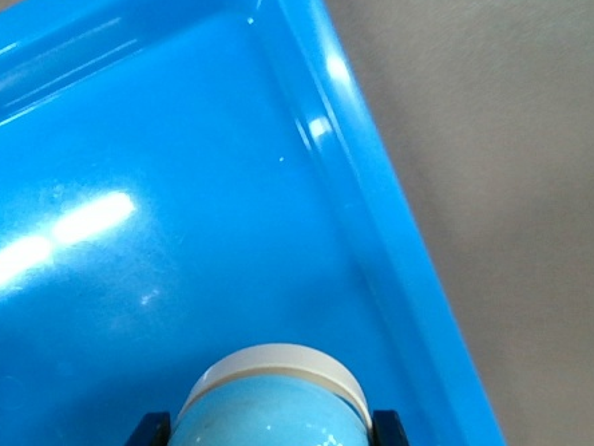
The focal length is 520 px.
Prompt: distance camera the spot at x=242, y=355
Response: 0.147 m

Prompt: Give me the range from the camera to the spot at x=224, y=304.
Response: 0.224 m

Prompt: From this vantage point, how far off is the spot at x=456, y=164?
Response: 0.215 m

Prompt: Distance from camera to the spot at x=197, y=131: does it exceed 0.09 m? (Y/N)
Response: Y

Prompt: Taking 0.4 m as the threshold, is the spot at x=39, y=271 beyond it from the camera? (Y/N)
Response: N

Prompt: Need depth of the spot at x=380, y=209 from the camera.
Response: 0.188 m

